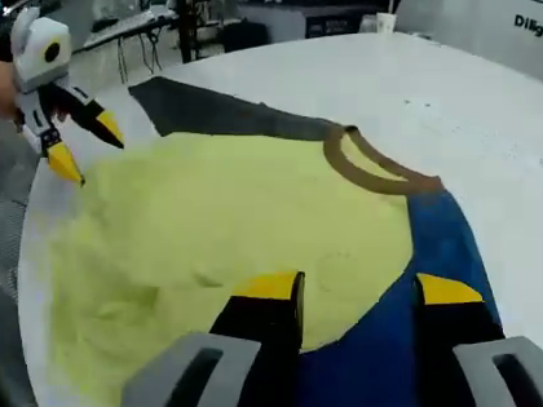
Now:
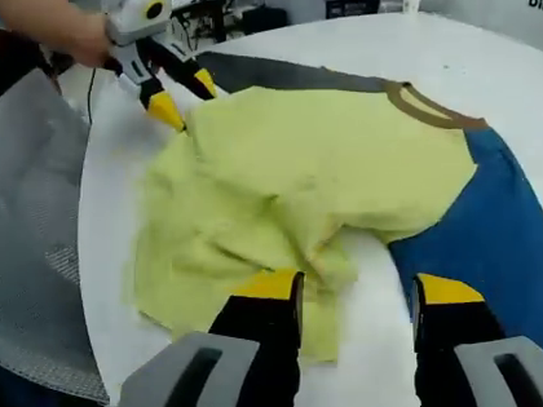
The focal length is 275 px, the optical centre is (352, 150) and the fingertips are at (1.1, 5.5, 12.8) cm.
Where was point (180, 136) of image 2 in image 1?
[84, 193]
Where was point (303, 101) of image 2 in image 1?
[225, 153]
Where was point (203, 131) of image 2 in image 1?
[109, 193]
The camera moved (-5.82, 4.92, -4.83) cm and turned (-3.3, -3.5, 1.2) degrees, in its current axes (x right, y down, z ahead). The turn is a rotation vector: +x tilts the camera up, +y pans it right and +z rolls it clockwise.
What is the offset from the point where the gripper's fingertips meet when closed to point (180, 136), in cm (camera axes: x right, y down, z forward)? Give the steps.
Match in image 1: (84, 193)
Lens distortion: too large to triangulate
Depth ≈ 22.7 cm
Right of the camera ≈ -16.6 cm
Down from the camera ≈ -1.4 cm
From the fingertips = (right, down, depth) - fingertips = (-16.6, -1.4, 22.7) - (1.1, 5.5, 12.8) = (-17.7, -6.9, 9.9) cm
If I closed now, would that point be between the fingertips? no
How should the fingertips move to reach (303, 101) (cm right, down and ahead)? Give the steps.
Match in image 1: (225, 153)
Lens distortion: too large to triangulate
Depth ≈ 33.3 cm
Right of the camera ≈ -6.1 cm
Down from the camera ≈ -6.1 cm
From the fingertips = (right, down, depth) - fingertips = (-6.1, -6.1, 33.3) - (1.1, 5.5, 12.8) = (-7.2, -11.6, 20.5) cm
If I closed now, would that point be between the fingertips? no
